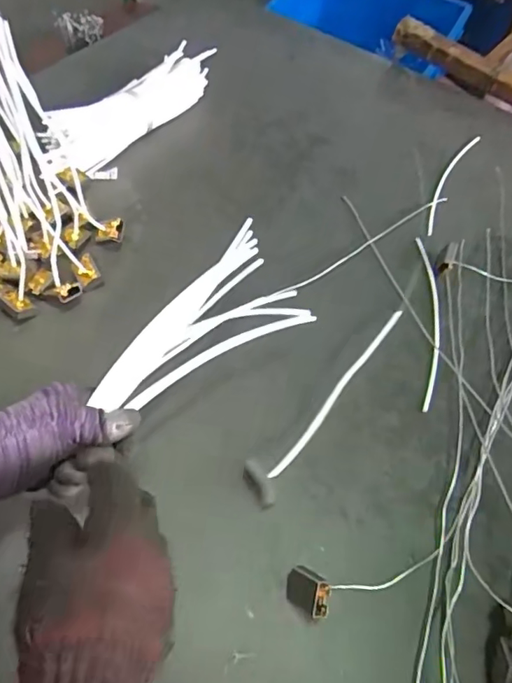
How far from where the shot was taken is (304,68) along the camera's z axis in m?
0.85

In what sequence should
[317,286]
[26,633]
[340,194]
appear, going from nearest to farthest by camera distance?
1. [26,633]
2. [317,286]
3. [340,194]

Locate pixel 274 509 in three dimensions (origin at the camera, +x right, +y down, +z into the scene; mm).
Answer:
(16, 145, 462)

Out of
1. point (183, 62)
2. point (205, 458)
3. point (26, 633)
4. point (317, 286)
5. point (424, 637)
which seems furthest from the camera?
point (183, 62)

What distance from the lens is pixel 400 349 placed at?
0.56 meters

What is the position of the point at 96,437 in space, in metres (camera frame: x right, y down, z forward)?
(-0.119, 0.072, 0.398)

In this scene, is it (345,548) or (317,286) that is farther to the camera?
(317,286)

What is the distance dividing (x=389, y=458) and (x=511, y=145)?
0.55 metres

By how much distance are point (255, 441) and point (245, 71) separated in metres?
0.63

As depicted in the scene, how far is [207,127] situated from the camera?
76.4 cm

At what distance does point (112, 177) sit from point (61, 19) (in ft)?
1.52

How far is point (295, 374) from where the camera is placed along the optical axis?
0.52 meters

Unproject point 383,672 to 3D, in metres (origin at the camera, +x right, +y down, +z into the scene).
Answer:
(0.096, 0.249, 0.401)

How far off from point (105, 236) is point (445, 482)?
0.45m

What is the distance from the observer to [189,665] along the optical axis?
405 millimetres

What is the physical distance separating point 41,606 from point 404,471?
0.34 m

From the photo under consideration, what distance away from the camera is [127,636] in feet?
0.86

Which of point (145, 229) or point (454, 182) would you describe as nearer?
point (145, 229)

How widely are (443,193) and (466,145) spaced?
0.12 meters

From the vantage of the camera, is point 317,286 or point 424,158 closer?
point 317,286

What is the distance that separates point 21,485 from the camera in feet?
1.24

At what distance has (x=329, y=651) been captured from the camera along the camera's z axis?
409 millimetres

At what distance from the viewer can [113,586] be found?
26.8 cm
